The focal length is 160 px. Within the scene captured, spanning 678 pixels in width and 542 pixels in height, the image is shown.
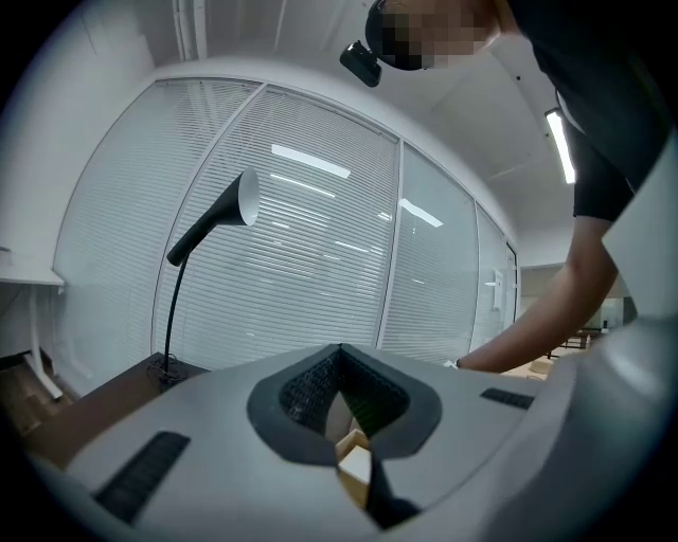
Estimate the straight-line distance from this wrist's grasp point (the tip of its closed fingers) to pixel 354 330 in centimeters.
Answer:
67.2

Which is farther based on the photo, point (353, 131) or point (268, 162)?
point (353, 131)

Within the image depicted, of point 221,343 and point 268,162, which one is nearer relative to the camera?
point 221,343

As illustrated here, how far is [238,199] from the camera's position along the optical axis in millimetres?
297

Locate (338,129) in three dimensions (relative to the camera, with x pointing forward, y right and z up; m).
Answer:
(0.815, -0.001, 0.876)

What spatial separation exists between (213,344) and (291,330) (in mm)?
336

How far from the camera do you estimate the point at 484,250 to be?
4.310 ft

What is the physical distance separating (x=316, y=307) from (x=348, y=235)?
370mm

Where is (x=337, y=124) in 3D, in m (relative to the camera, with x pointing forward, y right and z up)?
(0.818, -0.008, 0.930)

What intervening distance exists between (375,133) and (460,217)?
3.223ft

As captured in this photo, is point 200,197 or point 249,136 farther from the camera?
point 249,136

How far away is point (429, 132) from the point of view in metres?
1.196

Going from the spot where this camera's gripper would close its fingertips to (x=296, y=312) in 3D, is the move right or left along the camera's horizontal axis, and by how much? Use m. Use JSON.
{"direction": "left", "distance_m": 0.188}

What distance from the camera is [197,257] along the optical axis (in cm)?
52.4

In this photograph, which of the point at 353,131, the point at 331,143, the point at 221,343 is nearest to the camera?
the point at 221,343

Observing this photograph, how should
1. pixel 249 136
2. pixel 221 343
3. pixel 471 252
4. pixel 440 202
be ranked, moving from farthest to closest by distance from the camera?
pixel 471 252
pixel 440 202
pixel 249 136
pixel 221 343

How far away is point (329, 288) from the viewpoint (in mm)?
712

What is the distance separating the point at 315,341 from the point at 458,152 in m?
2.387

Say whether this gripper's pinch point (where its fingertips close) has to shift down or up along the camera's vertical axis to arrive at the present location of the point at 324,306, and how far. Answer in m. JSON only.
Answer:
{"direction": "down", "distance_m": 0.112}

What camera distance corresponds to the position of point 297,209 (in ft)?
2.261

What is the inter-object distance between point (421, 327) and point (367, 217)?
72.9 centimetres

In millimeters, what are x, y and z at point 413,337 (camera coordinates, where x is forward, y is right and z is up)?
(860, 446, -406)

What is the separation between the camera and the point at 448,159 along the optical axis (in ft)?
4.101

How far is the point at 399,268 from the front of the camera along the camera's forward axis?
857 mm

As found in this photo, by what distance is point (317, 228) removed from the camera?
715 mm

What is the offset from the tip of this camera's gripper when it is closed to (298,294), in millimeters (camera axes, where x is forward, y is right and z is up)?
(551, -179, -55)

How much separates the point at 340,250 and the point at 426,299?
62.8 centimetres
